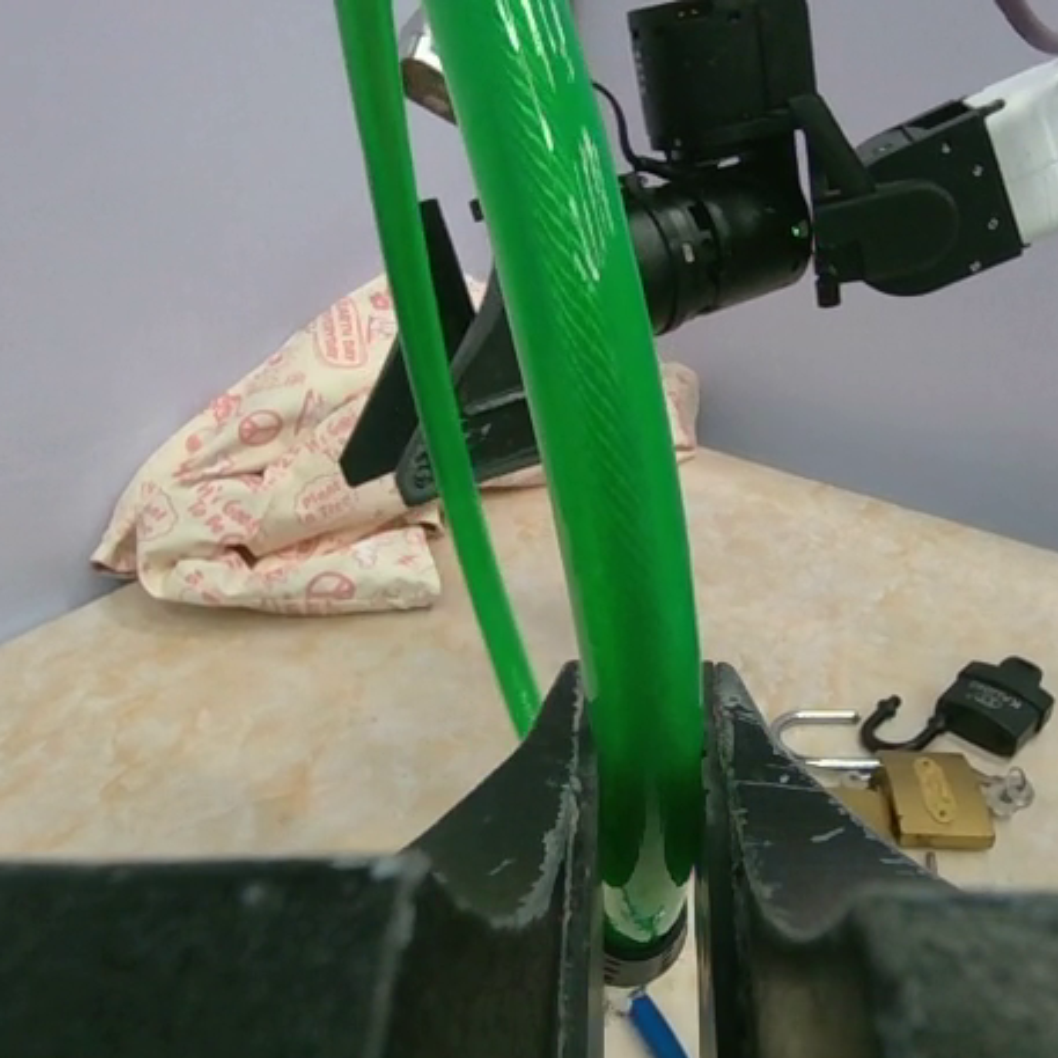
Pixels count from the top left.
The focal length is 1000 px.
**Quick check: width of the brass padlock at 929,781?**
Width-wise, the brass padlock at 929,781 comes in at 5.3 centimeters.

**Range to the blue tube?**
The blue tube has a depth from the camera of 40.6 centimeters.

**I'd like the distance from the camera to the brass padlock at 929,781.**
In this image, the depth of the brass padlock at 929,781 is roughly 54.7 centimeters.

